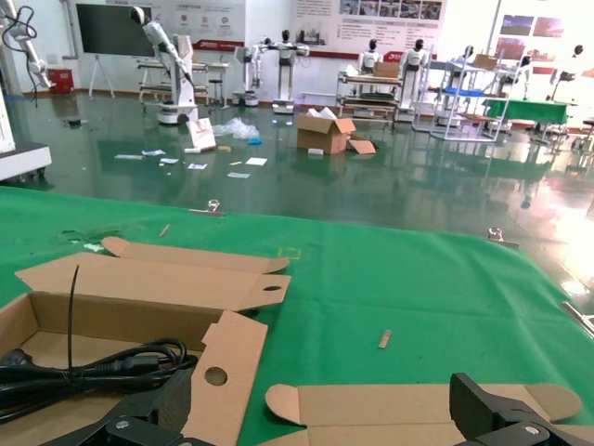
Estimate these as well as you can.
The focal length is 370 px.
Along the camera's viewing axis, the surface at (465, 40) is 4974 mm out.
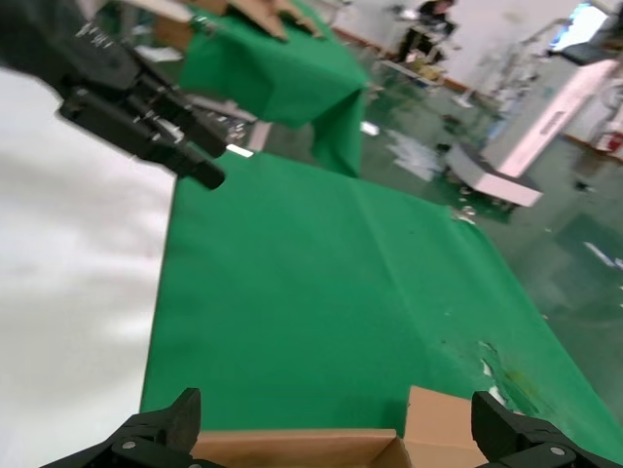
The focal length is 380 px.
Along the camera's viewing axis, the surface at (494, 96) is 4477 mm out.
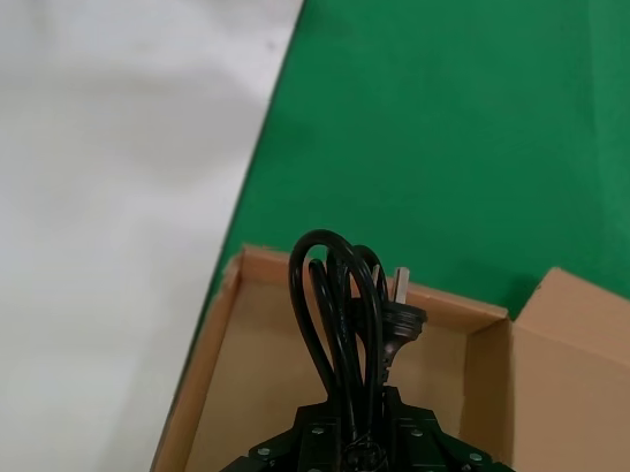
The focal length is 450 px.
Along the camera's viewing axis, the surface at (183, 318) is 294 mm out.
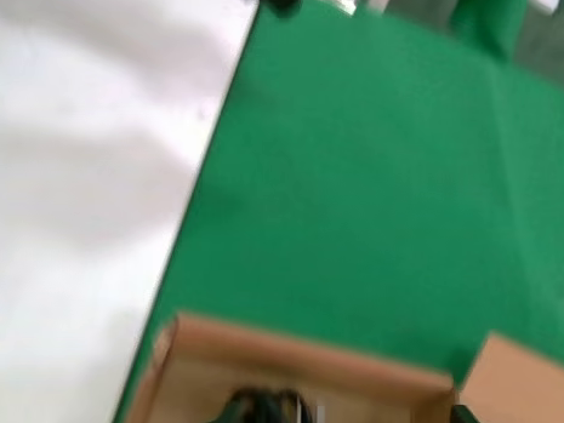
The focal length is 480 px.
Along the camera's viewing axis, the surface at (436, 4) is 1952 mm out.
